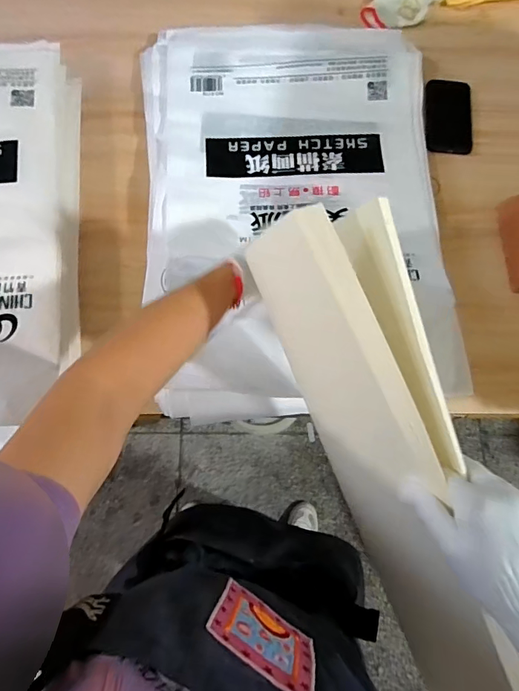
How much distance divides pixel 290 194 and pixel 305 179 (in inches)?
1.49

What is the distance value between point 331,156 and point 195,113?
230 millimetres

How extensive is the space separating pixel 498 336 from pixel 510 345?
22 millimetres

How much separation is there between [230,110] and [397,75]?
0.923 ft

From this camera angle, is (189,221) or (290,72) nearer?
(189,221)

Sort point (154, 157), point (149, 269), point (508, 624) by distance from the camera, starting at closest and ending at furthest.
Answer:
1. point (508, 624)
2. point (149, 269)
3. point (154, 157)

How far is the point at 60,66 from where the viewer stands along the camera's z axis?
67.5 centimetres

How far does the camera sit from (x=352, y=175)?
67.0 centimetres

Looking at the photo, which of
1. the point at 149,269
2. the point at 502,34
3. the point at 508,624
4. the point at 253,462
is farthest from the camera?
the point at 253,462

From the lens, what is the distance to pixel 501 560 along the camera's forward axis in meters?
0.300

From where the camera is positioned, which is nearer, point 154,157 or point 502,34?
point 154,157

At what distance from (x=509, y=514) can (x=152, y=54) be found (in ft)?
2.735

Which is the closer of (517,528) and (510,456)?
(517,528)

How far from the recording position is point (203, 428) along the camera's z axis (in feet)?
4.552

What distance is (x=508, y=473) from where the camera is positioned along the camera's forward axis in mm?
1384

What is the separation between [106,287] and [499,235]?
619 mm

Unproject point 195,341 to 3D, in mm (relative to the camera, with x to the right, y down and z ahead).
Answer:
(-66, -4, 439)

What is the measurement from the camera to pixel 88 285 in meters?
0.622

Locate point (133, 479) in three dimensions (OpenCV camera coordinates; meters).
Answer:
(-0.398, 0.425, 1.339)

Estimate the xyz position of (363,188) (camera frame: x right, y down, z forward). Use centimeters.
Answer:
(16.3, -24.5, 66.3)

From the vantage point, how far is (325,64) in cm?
70.9

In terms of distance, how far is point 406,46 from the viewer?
71.5 cm

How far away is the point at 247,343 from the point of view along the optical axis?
0.583 m
